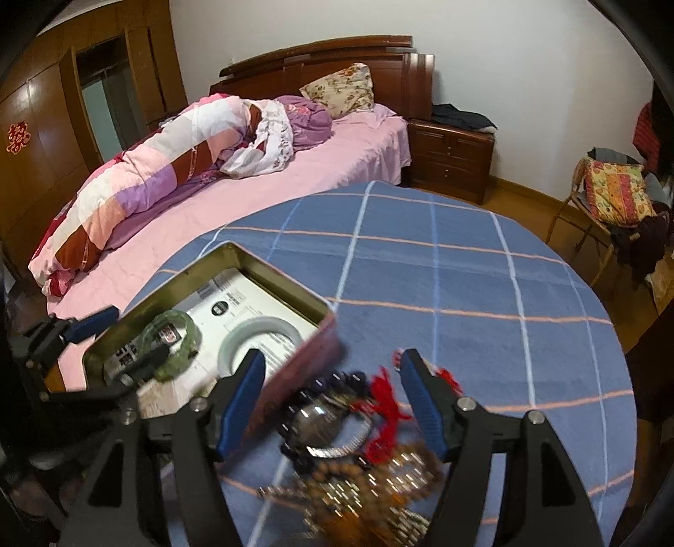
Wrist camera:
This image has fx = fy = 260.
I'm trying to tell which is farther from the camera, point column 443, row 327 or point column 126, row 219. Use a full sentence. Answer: Comparing point column 443, row 327 with point column 126, row 219, the object at greater depth is point column 126, row 219.
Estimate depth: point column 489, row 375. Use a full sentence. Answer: Point column 489, row 375 appears at a camera distance of 169 millimeters.
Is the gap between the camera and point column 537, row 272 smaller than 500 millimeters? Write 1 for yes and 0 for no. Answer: 1
